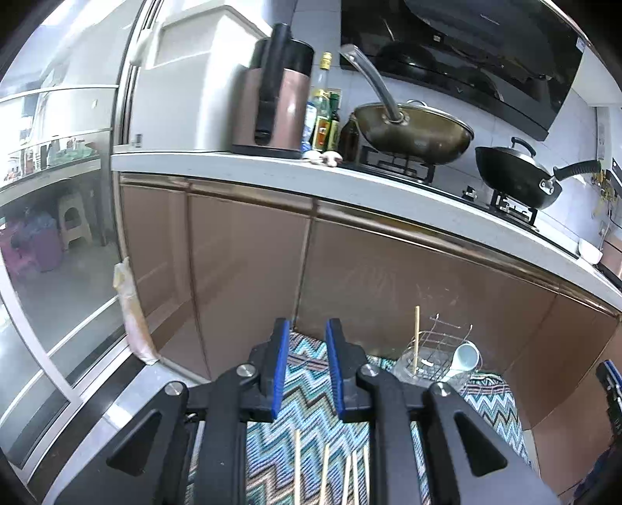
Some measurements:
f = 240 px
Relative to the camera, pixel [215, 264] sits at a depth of 19 inches.
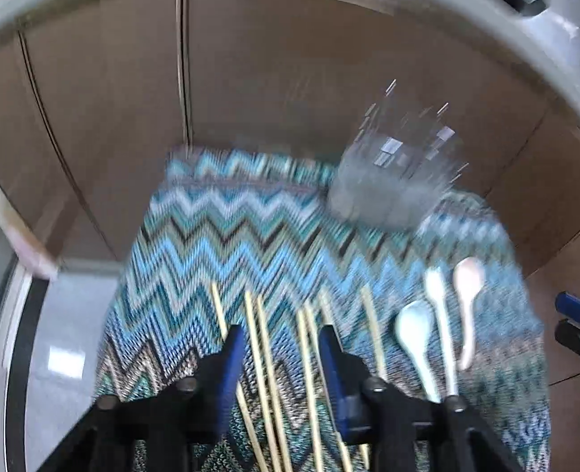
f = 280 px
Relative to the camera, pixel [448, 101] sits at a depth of 12 inches.
